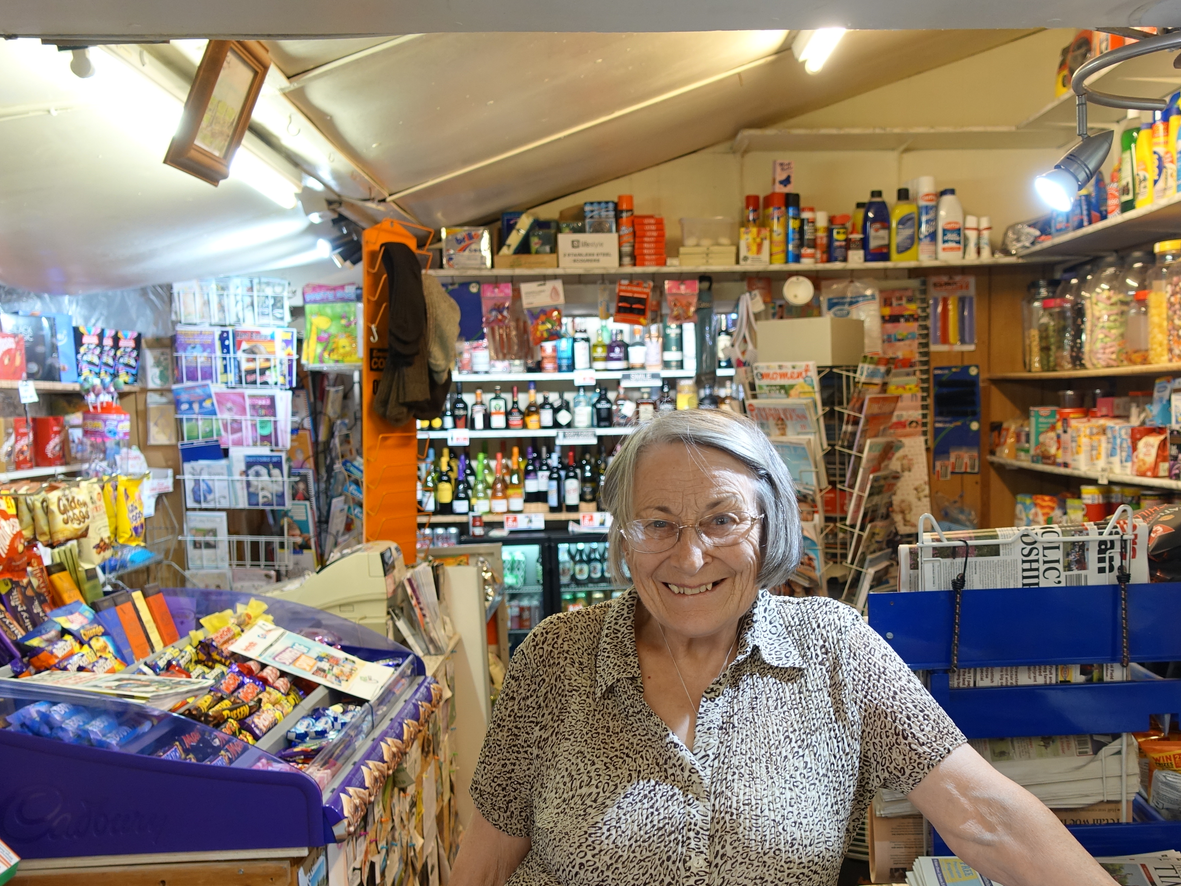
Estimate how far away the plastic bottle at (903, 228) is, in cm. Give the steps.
Opposite edges: (904, 187), (903, 261)
Actual size ≈ 24.1 cm
Size in the image = √((904 − 903)² + (261 − 187)²) = 74 px
Focal length ≈ 1240 px
Depth = focal length × actual size ÷ size in the image = 1240 × 24.1 ÷ 74 = 403.8 cm
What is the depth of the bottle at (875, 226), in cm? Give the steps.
Opposite edges: (877, 189), (877, 262)
Actual size ≈ 23.2 cm
Size in the image = 262 − 189 = 73 px
Depth = focal length × actual size ÷ size in the image = 1240 × 23.2 ÷ 73 = 394.1 cm
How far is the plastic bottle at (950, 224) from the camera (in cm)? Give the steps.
Opposite edges: (951, 188), (950, 260)
Actual size ≈ 23.1 cm
Size in the image = √((951 − 950)² + (260 − 188)²) = 72 px
Depth = focal length × actual size ÷ size in the image = 1240 × 23.1 ÷ 72 = 397.8 cm
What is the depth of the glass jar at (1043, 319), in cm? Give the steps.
Opposite edges: (1040, 278), (1043, 370)
Actual size ≈ 28.0 cm
Size in the image = √((1043 − 1040)² + (370 − 278)²) = 92 px
Depth = focal length × actual size ÷ size in the image = 1240 × 28.0 ÷ 92 = 377.4 cm
